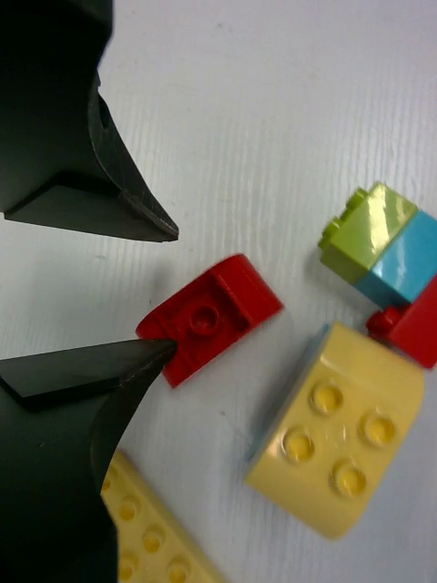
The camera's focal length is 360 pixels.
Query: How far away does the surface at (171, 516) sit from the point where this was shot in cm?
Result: Roughly 15.6 cm from the viewpoint.
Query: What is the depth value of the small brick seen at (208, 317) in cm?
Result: 15.4 cm.
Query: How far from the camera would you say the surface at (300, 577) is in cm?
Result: Depth: 14.7 cm.
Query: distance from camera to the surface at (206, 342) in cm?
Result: 15.3 cm.
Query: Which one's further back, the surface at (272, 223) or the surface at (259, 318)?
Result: The more distant is the surface at (272, 223).
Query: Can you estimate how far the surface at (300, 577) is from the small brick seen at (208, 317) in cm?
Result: Roughly 11.4 cm.
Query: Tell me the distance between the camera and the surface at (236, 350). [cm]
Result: The surface at (236, 350) sits about 16.6 cm away.
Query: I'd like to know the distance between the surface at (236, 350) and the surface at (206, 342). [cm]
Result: That's roughly 1.9 cm.
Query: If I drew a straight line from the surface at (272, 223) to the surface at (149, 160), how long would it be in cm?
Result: approx 7.3 cm
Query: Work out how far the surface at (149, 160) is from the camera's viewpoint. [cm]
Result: The camera is 18.8 cm from the surface at (149, 160).
